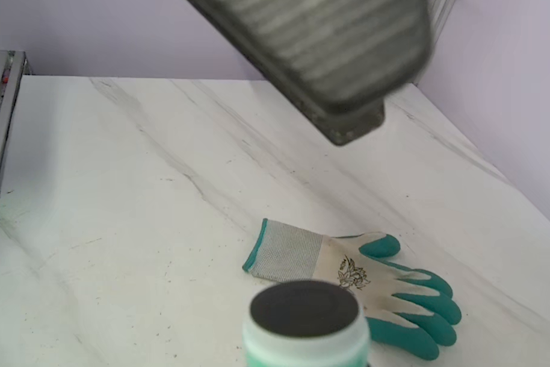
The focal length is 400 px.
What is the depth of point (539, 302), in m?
0.486
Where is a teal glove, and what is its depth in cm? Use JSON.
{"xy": [411, 309], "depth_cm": 40.5}
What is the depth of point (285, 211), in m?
0.497
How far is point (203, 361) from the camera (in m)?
0.341
